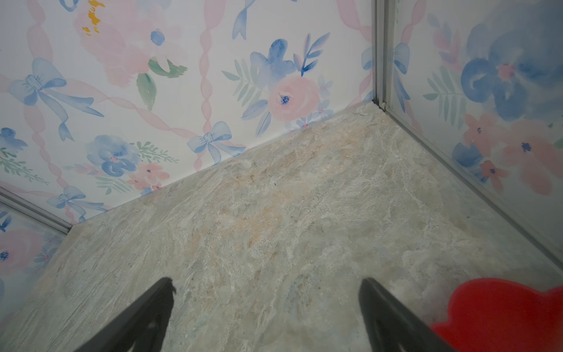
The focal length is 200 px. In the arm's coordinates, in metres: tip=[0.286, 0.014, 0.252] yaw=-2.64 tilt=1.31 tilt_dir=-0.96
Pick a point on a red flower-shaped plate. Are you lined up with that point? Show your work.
Red flower-shaped plate: at (503, 310)
Spot straight below the gripper: below the picture
Error right in the picture ≈ 0.182 m
Error up in the picture ≈ 0.032 m
Picture right, in the arm's axes = (cos(yaw), sin(yaw)) = (cos(-2.64), sin(-2.64)) = (-0.877, -0.481)
Picture up, in the arm's axes = (-sin(yaw), cos(yaw)) = (0.481, -0.877)
Move = error right × picture right + error up × picture up = 0.182 × (-0.877, -0.481) + 0.032 × (0.481, -0.877) = (-0.144, -0.116) m
Target = tip + move = (0.286, 0.014) + (-0.144, -0.116) = (0.142, -0.102) m
Distance to move = √((-0.144)² + (-0.116)²) = 0.185 m
Lined up (within 0.02 m)? 0.185 ≥ 0.02, so no
